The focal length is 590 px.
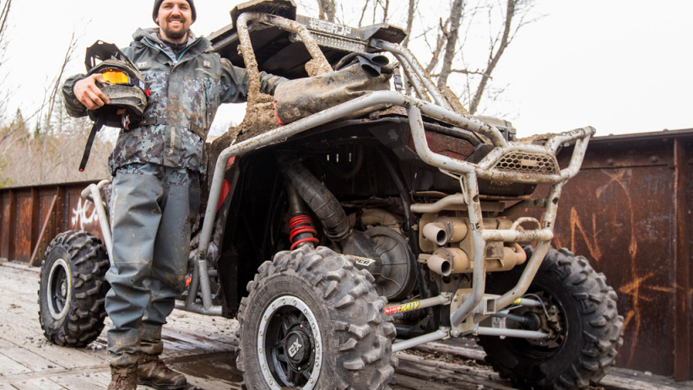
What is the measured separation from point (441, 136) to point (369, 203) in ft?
2.33

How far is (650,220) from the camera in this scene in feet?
13.5

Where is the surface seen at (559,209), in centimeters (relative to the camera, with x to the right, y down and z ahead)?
(161, 11, 457)

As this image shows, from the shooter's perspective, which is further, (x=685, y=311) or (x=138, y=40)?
(x=685, y=311)

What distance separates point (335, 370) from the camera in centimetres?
224

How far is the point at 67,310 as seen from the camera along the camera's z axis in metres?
4.00

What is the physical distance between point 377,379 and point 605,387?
2.06m

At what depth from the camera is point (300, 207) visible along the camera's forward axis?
3.18m

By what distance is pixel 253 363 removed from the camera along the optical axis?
258 cm

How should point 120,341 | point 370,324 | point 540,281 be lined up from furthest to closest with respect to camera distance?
point 540,281 → point 120,341 → point 370,324

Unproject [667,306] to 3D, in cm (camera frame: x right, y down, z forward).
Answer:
(210, 74, 397)

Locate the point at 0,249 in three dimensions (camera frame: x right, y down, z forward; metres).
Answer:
(-8.15, 1.28, 13.46)

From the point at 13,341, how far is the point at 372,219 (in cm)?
290

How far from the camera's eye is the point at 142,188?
298 centimetres

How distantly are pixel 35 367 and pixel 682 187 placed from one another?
13.9 ft

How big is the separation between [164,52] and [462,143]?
169cm

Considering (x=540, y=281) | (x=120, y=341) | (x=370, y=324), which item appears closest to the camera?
(x=370, y=324)

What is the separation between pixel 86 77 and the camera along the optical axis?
294cm

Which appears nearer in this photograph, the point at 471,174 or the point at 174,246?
the point at 471,174

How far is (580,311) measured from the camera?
326 cm

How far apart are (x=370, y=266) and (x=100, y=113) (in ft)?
5.18

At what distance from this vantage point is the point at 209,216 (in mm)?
3131
